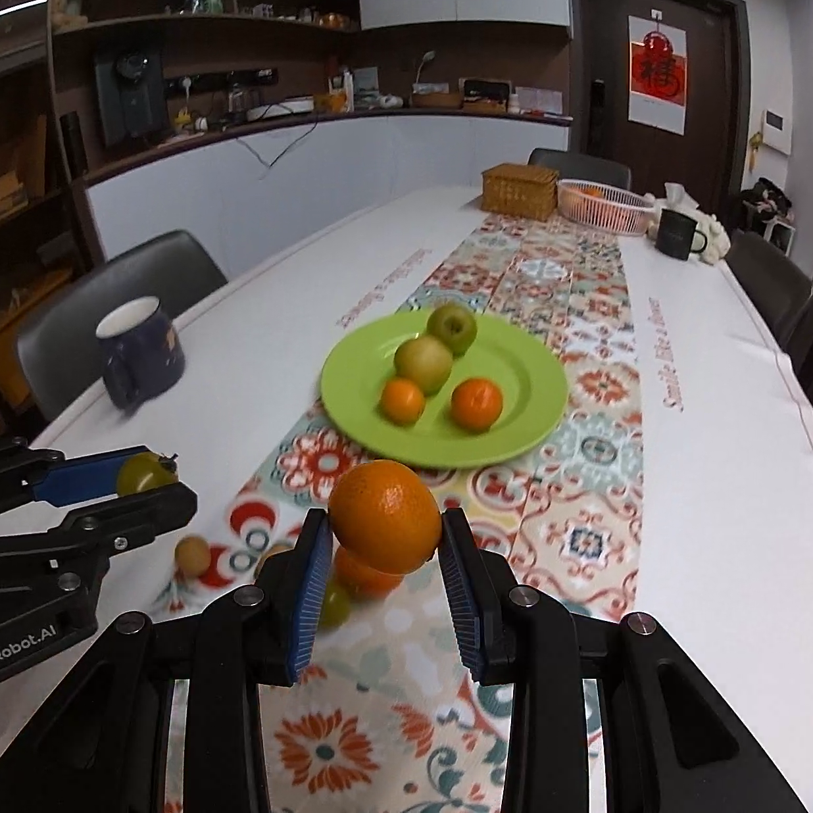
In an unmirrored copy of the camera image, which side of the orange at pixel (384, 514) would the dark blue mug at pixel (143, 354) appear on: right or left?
left
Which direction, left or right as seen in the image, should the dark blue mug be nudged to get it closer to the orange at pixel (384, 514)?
right
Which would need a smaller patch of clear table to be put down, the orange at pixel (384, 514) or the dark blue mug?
the orange
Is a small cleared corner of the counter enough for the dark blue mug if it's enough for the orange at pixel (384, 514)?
no
